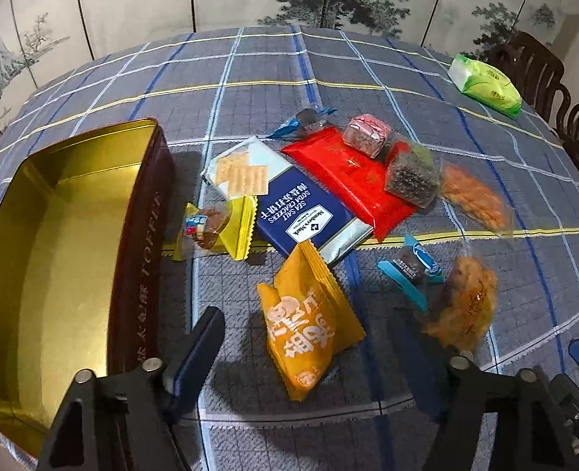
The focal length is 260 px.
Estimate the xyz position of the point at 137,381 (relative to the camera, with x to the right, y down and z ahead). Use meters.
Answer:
(-0.047, 0.044, 0.061)

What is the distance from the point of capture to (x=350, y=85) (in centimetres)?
29.0

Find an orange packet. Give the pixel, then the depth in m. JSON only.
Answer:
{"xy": [310, 325], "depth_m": 0.115}

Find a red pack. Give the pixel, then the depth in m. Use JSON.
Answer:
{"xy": [348, 172], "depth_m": 0.192}

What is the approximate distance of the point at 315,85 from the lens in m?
0.282

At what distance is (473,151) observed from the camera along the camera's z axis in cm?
24.8

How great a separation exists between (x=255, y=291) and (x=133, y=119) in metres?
0.249

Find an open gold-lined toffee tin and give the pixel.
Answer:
[45,249]

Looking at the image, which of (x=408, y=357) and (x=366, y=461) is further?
(x=366, y=461)

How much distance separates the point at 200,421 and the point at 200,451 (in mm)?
21

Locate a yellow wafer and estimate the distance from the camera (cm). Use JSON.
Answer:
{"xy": [219, 229], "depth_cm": 15.2}

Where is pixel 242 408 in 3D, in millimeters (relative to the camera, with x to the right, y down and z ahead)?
(-28, 96, 123)

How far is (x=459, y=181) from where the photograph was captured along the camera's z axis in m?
0.194

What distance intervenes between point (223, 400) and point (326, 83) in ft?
1.098

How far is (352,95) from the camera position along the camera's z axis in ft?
0.906

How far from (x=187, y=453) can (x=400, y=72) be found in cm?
50.8

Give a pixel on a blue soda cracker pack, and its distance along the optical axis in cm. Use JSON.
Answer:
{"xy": [291, 203], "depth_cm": 17.2}

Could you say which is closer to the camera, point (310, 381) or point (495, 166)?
point (310, 381)

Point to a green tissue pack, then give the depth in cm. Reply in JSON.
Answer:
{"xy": [486, 84], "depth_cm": 29.5}

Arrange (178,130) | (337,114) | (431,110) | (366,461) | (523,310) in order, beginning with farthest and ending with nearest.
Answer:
(431,110)
(337,114)
(178,130)
(523,310)
(366,461)

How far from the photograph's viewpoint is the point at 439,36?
2.641ft

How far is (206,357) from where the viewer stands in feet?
0.278

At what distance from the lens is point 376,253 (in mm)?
175
